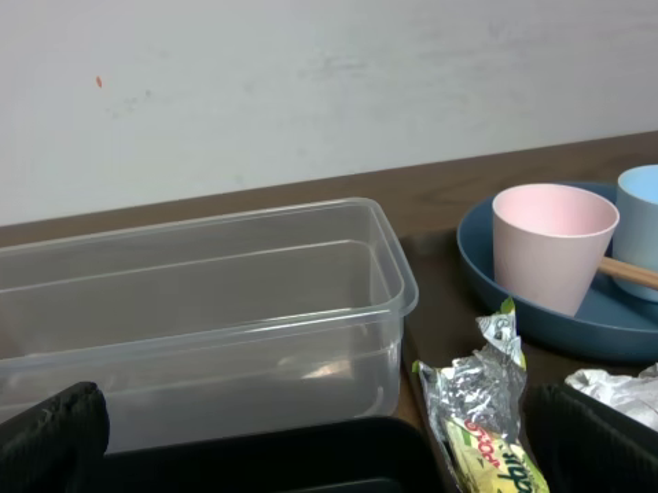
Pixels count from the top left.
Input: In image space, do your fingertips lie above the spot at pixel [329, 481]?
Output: yes
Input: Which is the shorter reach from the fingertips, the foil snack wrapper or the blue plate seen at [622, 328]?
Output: the foil snack wrapper
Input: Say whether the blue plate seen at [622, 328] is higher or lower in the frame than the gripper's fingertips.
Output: higher
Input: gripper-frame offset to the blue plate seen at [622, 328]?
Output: right 17.5 cm / down 8.0 cm / forward 13.4 cm
